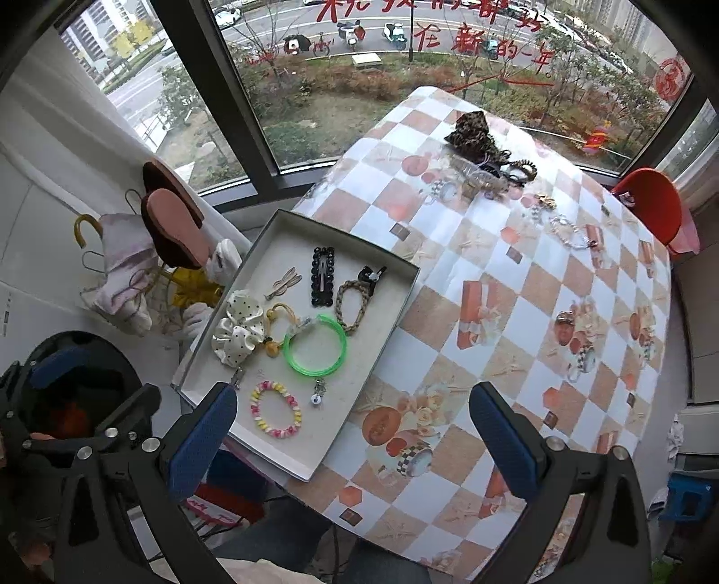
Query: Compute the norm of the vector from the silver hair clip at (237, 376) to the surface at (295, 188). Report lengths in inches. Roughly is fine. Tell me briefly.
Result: From the silver hair clip at (237, 376) to the surface at (295, 188) it is 29in.
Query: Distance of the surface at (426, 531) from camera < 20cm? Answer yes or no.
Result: no
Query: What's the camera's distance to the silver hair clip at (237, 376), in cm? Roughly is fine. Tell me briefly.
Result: Along the camera's viewing axis, the silver hair clip at (237, 376) is 33cm out.
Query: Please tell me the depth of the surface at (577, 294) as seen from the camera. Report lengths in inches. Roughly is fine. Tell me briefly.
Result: In this image, the depth of the surface at (577, 294) is roughly 13in.
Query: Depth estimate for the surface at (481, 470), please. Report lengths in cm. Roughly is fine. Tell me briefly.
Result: Looking through the camera, the surface at (481, 470) is about 28cm away.
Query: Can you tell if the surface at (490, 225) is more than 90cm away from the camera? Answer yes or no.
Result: no
